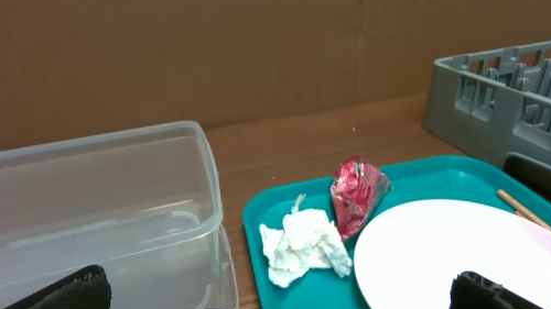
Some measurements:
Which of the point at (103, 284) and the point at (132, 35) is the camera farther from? point at (132, 35)
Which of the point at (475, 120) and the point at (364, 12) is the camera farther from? point at (364, 12)
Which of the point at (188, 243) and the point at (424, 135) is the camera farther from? point at (424, 135)
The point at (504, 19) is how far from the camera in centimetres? 67.8
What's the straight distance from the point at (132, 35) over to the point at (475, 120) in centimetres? 49.4
